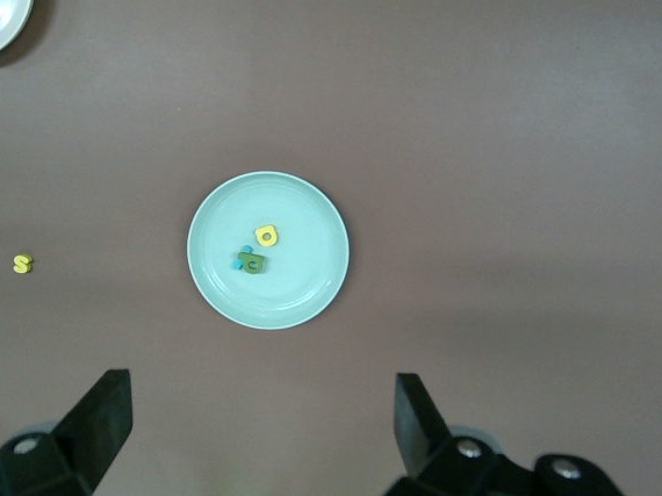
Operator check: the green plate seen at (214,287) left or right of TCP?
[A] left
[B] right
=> A
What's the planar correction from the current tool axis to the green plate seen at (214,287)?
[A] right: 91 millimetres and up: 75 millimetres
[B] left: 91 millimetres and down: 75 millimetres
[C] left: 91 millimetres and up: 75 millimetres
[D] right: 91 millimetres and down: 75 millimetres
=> B
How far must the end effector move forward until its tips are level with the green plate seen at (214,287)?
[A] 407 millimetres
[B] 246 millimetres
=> A
